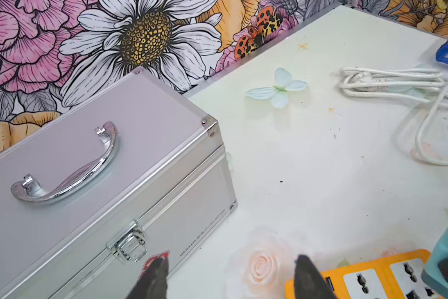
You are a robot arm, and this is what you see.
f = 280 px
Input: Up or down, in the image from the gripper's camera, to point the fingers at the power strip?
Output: down
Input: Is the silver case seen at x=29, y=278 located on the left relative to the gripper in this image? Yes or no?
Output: yes
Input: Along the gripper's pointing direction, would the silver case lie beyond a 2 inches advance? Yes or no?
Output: yes
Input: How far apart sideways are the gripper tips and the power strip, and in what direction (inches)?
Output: right by 5.8 inches
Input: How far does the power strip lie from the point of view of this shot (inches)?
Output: 10.7 inches
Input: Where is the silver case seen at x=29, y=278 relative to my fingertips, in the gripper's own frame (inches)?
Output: left by 5.7 inches, down by 3.8 inches and forward by 2.6 inches
